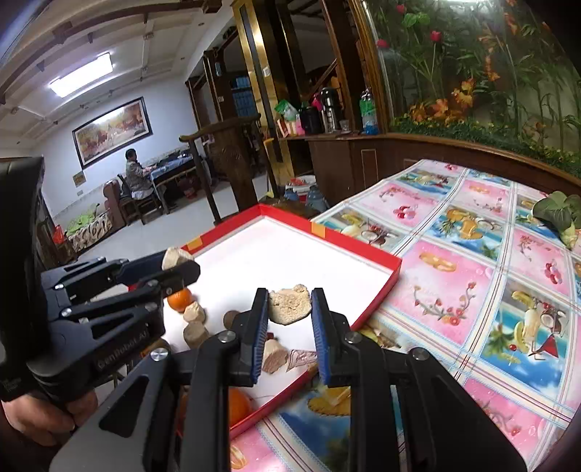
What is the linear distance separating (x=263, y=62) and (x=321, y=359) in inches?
91.64

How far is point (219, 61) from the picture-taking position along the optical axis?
266.0cm

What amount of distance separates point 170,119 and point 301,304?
17.615 feet

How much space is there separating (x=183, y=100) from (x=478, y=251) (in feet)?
18.149

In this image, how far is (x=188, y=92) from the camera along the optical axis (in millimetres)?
3909

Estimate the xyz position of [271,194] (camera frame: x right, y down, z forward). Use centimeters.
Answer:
(-17.4, -45.4, 224.2)

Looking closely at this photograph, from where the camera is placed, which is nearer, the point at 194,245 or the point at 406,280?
the point at 406,280

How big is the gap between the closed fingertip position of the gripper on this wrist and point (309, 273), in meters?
0.135

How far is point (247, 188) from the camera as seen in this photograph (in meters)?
1.163

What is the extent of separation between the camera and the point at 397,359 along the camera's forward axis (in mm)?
67

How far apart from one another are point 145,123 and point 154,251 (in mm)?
3447

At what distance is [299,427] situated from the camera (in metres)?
0.123

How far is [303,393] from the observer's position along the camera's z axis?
0.488ft

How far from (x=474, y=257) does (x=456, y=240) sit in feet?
0.151

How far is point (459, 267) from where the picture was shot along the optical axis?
0.708ft

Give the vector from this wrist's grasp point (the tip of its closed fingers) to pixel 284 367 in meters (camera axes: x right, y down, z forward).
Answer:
(-0.004, 0.072, 0.038)

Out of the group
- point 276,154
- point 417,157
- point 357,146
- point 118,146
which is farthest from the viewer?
point 118,146

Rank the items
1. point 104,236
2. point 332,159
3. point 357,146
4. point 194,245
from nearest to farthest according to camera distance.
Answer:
point 194,245
point 357,146
point 332,159
point 104,236

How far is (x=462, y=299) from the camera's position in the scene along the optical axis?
0.179 meters

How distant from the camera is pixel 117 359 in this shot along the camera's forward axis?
0.067 m

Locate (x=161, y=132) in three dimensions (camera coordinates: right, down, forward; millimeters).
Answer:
(-2790, -2355, 3950)

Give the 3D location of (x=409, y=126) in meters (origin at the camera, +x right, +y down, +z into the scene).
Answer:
(0.755, -0.705, 1.113)

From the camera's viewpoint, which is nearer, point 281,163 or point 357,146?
point 357,146

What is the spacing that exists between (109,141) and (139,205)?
2.005 metres

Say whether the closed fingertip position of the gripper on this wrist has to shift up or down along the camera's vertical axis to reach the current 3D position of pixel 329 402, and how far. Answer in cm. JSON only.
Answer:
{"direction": "down", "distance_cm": 9.0}

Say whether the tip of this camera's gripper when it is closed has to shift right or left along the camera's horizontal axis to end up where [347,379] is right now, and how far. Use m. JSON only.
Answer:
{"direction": "right", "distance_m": 0.019}
